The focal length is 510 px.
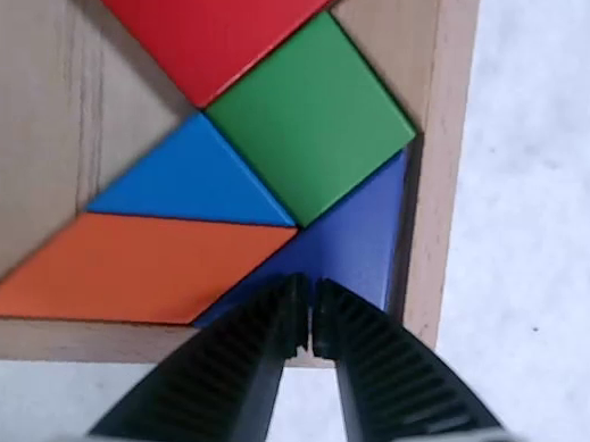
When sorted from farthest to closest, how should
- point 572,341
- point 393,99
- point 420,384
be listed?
point 572,341 → point 393,99 → point 420,384

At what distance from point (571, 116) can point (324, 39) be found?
7.0 centimetres

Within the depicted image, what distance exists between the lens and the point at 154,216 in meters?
0.12

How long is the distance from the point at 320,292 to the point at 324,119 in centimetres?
4.0

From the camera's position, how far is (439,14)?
11.6 centimetres

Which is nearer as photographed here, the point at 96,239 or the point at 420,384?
the point at 420,384

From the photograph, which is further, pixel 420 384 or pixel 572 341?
pixel 572 341

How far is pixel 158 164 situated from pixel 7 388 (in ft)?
0.23

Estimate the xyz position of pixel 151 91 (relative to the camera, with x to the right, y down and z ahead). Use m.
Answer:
(-0.033, -0.030, 0.123)

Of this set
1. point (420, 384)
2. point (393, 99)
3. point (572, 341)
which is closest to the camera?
point (420, 384)

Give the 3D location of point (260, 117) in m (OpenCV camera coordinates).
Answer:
(-0.008, -0.023, 0.115)

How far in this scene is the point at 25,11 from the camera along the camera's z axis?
4.72 inches

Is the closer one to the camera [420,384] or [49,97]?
[420,384]

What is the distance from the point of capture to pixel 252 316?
4.35 inches

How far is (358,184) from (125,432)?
70 mm

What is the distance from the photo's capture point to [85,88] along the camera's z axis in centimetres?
12.2

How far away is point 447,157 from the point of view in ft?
0.39

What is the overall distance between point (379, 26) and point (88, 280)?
0.09 metres

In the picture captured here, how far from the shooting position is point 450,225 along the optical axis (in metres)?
0.12

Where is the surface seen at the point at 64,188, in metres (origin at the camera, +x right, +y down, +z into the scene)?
(-0.053, -0.008, 0.124)

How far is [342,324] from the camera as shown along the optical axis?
109 millimetres

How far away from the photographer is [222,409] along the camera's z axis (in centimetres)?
8.7

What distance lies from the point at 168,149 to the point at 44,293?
0.04 m
